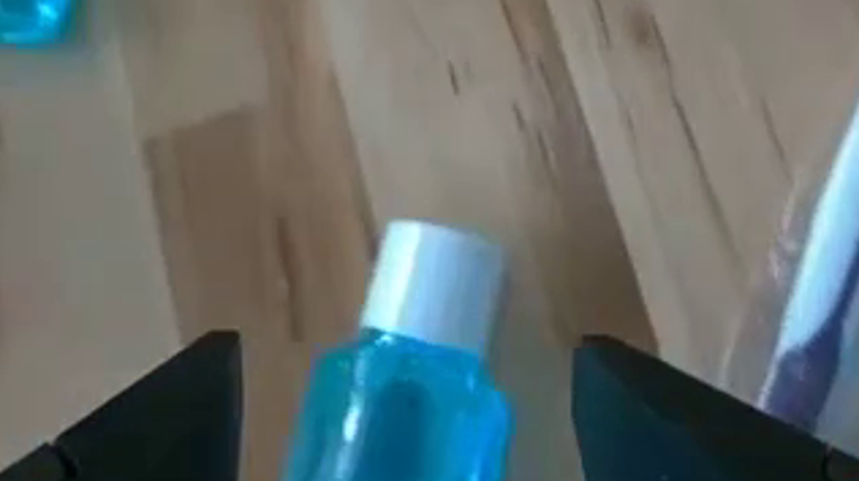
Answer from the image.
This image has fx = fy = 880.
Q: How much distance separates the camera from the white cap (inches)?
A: 6 inches
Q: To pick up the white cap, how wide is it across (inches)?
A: 1 inch
